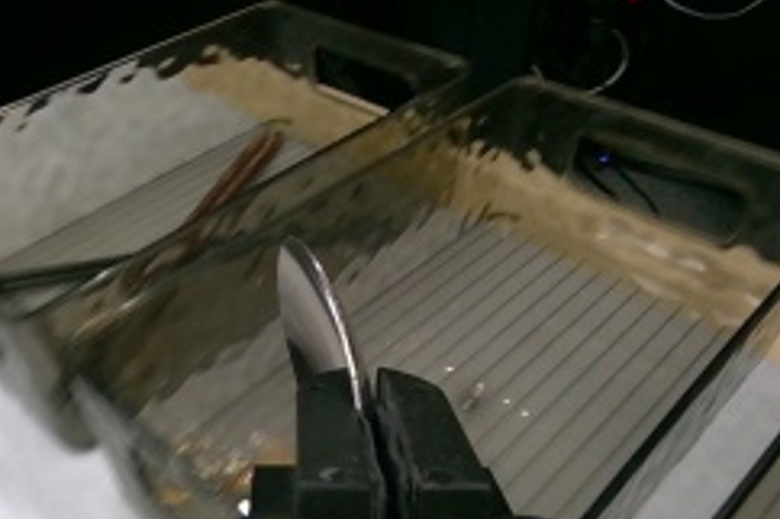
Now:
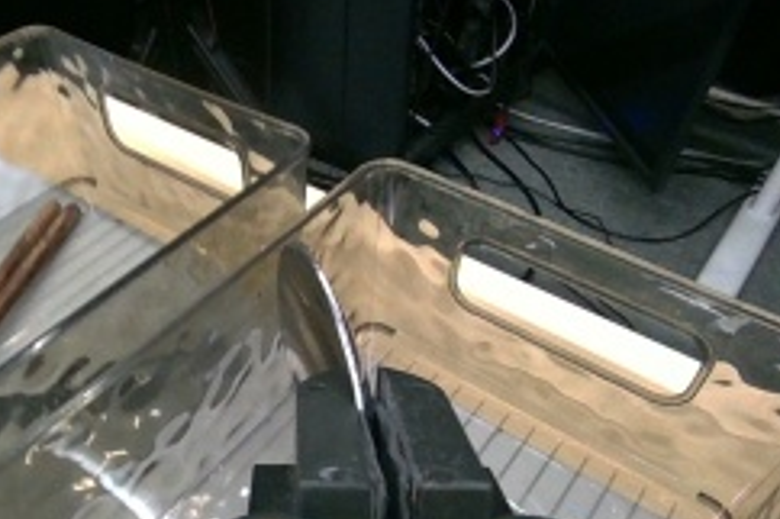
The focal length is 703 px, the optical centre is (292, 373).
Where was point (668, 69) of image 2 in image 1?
[777, 97]
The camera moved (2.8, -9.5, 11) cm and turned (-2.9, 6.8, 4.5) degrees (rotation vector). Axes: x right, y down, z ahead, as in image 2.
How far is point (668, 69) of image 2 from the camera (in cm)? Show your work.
In image 1: (777, 97)
Lens distortion: small
Corrected for the turn = (777, 97) rotated by (2.9, -6.8, -4.5) degrees = (649, 43)
Shift in y = 43 - 69 = -26 px
Pixels from centre = 43 - 373 = -330 px
Depth = (focal length · move down - pixels from centre · move ahead) / shift = (703 · (-9.5) - (-330) · 11) / (-26) = (-6678.5 - (-3630)) / (-26) = -3048.5 / (-26) = 117.2 cm
